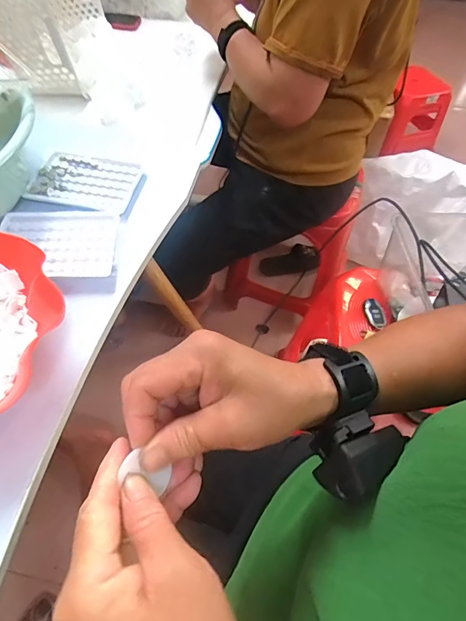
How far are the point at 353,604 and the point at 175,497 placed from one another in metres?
0.110

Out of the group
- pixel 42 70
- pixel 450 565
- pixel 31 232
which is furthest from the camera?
pixel 42 70

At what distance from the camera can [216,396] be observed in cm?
21.5

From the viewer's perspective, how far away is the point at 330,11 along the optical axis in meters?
0.514

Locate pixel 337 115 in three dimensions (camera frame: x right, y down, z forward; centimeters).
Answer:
(18.6, -34.8, 68.2)

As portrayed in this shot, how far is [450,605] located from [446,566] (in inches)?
0.60

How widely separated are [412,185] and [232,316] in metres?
0.681

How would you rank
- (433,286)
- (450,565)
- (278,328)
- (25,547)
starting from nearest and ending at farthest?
1. (450,565)
2. (433,286)
3. (25,547)
4. (278,328)

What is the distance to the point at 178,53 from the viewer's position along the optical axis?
2.770 ft

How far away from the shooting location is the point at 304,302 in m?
1.095

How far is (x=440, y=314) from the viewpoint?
32.5 centimetres

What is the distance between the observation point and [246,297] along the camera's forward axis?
45.52 inches

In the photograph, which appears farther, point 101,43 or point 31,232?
point 101,43

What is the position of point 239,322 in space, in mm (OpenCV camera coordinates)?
(21, 36, 1186)

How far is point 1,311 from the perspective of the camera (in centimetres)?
36.5

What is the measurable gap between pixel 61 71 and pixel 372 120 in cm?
55.8

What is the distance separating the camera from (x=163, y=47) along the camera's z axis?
868 mm

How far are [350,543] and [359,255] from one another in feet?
3.966

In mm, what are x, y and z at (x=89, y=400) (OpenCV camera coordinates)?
(-392, 247, 1046)

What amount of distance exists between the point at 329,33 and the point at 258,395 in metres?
0.563

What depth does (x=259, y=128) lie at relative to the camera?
0.716m

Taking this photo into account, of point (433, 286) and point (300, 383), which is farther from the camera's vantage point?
point (433, 286)
